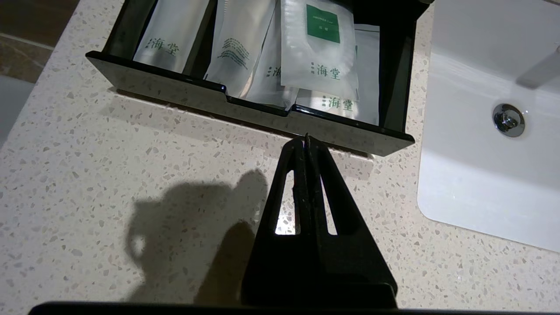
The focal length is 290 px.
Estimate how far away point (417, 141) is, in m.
0.25
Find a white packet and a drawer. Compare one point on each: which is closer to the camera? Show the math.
White packet: pixel (173, 24), depth: about 21.0 cm
Drawer: pixel (145, 80), depth: about 18.3 cm
Compare the depths: 18.3 < 21.0
Closer to the camera: drawer
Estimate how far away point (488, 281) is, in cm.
23.0
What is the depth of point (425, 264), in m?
0.23
